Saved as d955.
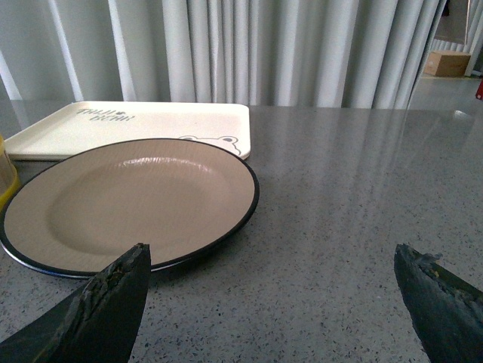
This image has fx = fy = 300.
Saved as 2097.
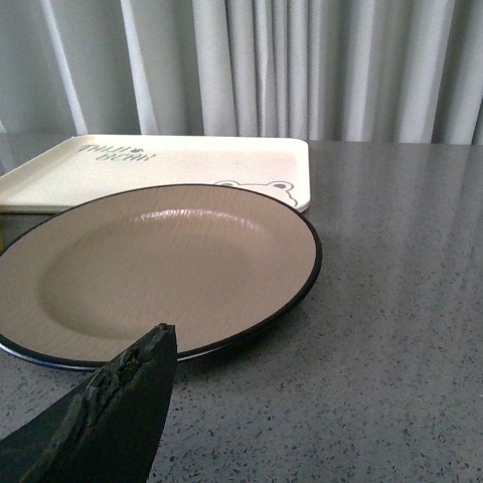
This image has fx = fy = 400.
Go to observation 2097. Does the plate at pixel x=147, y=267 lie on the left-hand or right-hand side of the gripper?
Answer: left
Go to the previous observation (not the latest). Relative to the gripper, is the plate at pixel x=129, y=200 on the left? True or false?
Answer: true
